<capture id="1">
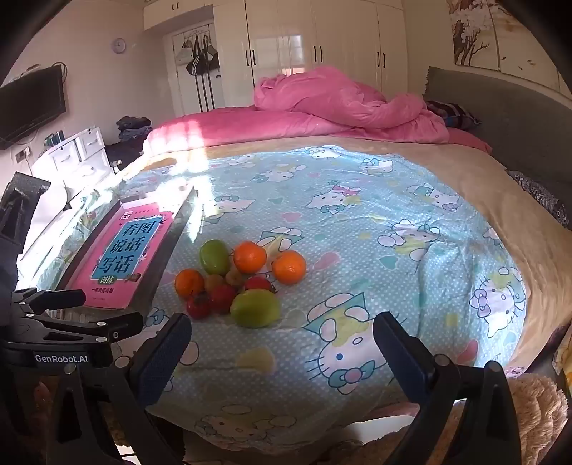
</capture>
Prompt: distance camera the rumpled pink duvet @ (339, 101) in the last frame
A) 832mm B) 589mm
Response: B

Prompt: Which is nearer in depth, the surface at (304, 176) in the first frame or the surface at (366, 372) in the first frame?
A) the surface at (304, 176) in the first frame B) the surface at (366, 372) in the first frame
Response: B

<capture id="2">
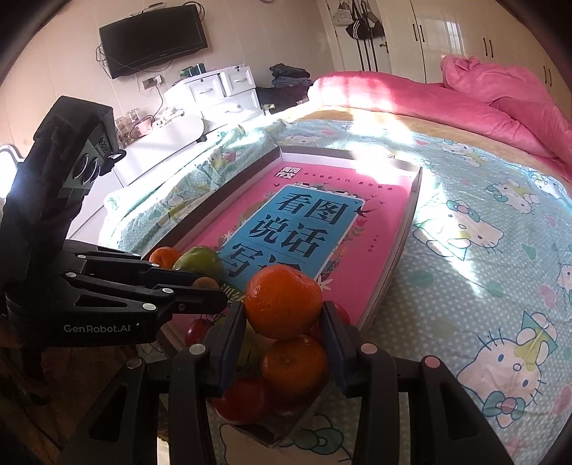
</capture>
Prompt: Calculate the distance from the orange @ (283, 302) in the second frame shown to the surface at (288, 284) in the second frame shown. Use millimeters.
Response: 10mm.

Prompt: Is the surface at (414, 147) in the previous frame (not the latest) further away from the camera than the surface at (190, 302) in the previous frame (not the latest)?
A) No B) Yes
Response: B

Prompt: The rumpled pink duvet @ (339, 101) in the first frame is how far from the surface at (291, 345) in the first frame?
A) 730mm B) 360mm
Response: A

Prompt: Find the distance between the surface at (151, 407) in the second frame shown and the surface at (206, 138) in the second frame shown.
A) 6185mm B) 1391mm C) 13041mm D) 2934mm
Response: B

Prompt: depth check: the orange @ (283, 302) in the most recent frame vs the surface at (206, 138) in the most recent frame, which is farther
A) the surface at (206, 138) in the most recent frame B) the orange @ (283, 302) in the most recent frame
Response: A

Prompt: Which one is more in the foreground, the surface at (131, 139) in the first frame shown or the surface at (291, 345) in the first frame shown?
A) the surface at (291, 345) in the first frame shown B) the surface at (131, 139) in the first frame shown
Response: A

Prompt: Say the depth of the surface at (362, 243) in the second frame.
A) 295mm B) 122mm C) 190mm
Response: C

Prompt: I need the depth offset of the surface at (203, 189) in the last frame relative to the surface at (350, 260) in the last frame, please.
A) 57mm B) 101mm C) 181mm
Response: C

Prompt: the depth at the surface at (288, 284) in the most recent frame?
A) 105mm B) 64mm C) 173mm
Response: A

